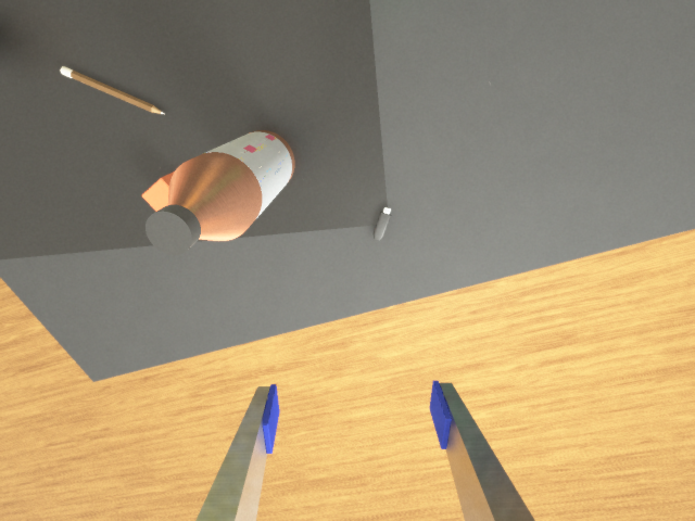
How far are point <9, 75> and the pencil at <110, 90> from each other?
120 mm
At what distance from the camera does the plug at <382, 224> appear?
436 mm
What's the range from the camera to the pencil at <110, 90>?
391 mm
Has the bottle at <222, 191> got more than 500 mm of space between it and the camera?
no
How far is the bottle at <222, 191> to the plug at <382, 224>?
220 mm
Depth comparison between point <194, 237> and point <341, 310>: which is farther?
point <341, 310>
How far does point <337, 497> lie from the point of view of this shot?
2313 mm
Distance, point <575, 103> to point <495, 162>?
90 mm
